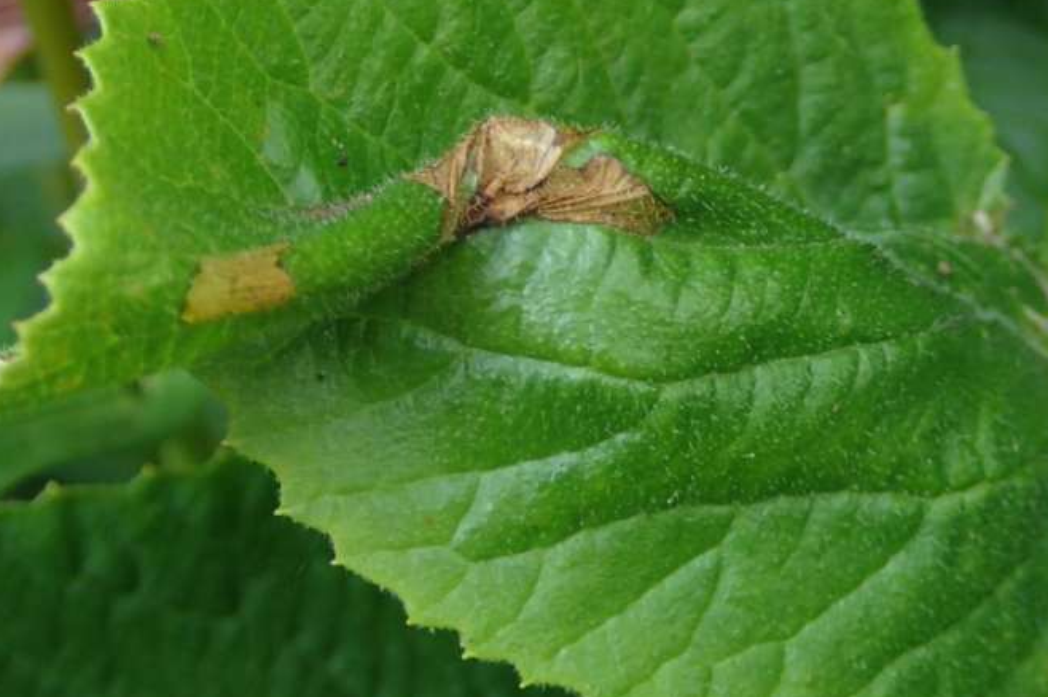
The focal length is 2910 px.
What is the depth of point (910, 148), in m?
0.181
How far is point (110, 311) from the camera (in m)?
0.137
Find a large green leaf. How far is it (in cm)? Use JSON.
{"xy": [609, 327], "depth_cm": 15.1}
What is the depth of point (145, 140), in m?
0.141
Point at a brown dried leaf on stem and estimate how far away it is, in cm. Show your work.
Location: (535, 182)
Opposite edges: (418, 171), (668, 210)
Apparent size = sqrt((668 - 418)^2 + (210 - 171)^2) = 253 px
Real size: about 1.3 cm
Distance = focal length * real size / apparent size = 2910 * 1.3 / 253 = 15.0 cm
